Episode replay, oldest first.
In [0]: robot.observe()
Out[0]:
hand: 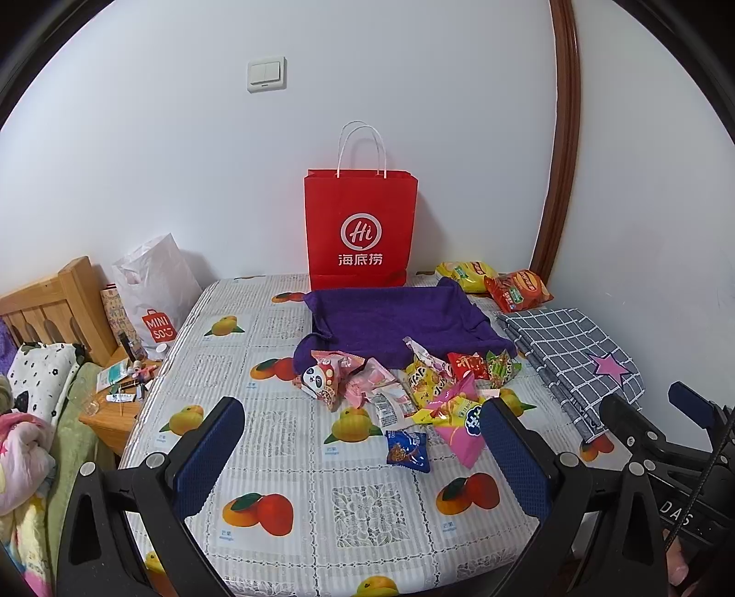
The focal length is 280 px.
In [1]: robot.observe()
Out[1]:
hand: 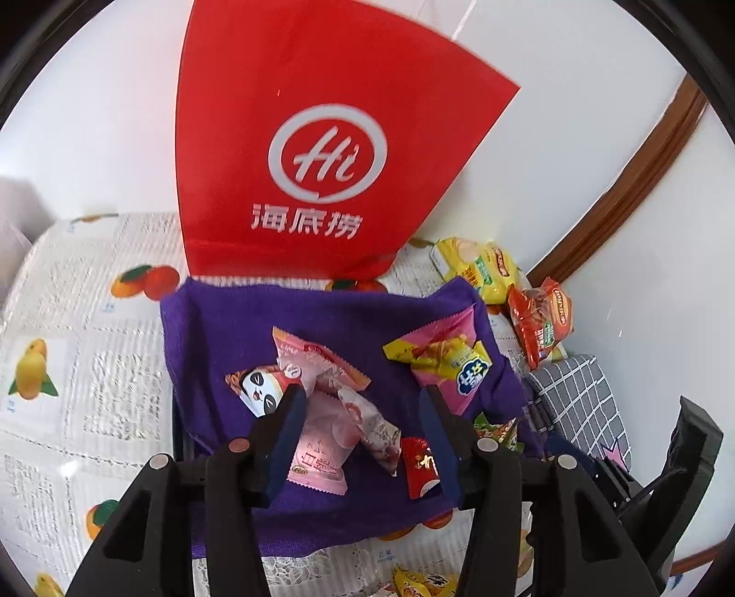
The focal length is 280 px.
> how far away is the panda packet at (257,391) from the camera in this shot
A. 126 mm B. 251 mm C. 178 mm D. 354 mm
C. 178 mm
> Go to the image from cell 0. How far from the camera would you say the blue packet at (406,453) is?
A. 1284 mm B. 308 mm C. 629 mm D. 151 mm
B. 308 mm
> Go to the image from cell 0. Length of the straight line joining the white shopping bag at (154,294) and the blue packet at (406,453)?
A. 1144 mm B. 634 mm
B. 634 mm
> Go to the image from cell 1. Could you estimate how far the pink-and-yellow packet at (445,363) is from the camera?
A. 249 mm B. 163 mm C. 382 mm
A. 249 mm
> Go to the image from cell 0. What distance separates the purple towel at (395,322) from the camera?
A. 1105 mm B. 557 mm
B. 557 mm
